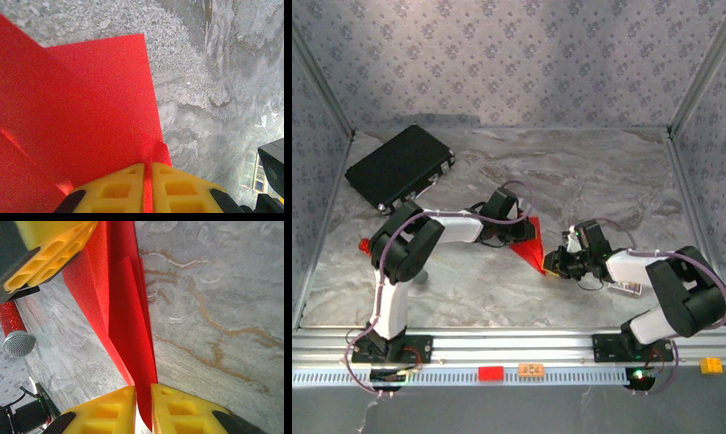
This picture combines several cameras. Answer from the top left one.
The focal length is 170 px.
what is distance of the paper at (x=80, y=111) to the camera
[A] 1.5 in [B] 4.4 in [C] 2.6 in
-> C
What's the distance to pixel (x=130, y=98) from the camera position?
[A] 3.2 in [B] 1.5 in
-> A
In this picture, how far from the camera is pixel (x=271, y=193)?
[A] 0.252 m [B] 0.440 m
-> A
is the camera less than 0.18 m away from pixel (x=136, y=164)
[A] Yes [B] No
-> A
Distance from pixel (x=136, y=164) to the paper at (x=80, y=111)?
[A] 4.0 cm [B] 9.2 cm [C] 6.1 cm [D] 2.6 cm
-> A
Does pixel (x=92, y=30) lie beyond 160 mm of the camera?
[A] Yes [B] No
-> B
